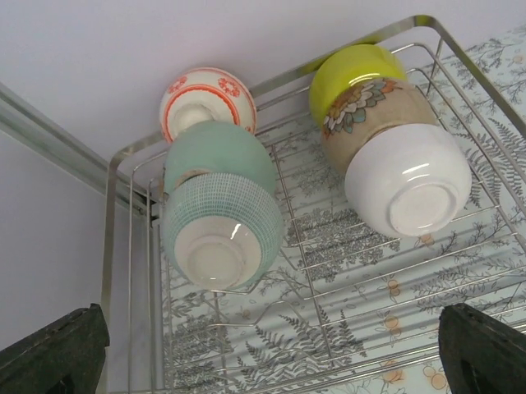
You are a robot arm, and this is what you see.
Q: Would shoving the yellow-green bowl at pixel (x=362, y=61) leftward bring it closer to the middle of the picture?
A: yes
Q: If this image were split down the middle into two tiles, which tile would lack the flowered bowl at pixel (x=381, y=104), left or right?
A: left
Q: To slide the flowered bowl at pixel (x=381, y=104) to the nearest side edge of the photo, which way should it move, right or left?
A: right
